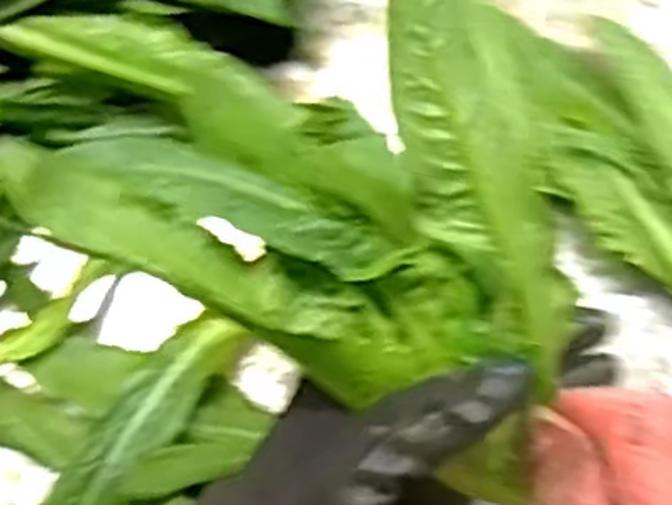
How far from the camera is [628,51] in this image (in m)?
0.513

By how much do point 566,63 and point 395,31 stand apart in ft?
0.779

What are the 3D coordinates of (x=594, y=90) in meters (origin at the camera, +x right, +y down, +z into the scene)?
(0.133, -0.083, 0.511)

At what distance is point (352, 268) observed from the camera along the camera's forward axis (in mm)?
314

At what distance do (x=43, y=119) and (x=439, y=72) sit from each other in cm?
22.4

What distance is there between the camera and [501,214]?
329mm

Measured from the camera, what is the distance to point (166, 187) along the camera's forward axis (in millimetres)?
305

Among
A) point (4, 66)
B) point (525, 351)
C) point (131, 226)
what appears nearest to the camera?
point (131, 226)

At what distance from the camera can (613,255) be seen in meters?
0.486

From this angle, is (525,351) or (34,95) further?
(34,95)

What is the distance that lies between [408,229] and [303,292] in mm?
41

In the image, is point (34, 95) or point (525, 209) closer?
point (525, 209)

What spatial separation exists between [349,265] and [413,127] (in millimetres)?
47

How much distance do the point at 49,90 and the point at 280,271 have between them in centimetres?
21.9

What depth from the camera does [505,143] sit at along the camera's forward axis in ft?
1.104

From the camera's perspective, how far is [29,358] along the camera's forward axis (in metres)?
0.473

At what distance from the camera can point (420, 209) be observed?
1.065 ft

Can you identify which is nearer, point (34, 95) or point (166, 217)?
point (166, 217)

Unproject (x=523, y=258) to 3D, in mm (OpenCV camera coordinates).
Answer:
(63, 2, 332)

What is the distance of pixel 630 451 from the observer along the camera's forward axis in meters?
0.307

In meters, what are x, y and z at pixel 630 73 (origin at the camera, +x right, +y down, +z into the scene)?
(0.151, -0.091, 0.508)

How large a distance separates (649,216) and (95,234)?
289 mm

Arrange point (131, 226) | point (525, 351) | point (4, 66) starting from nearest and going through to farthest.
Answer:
point (131, 226) → point (525, 351) → point (4, 66)
